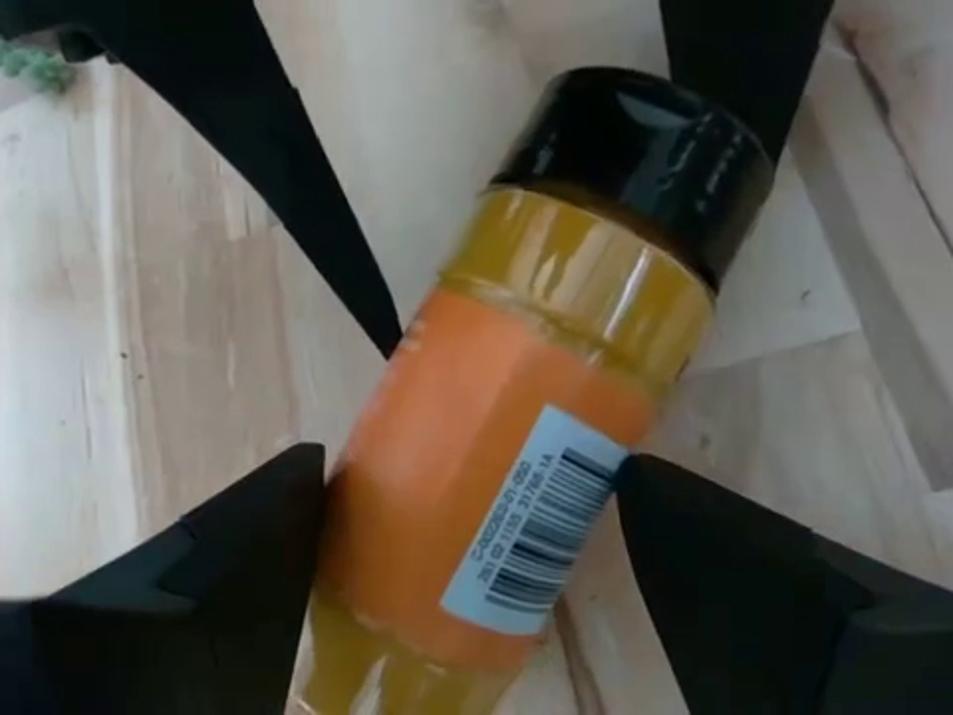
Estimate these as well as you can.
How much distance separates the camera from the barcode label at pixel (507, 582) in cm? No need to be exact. 9 centimeters
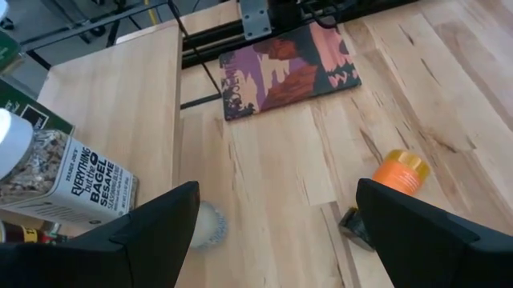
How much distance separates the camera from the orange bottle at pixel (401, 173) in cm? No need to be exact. 27 centimeters
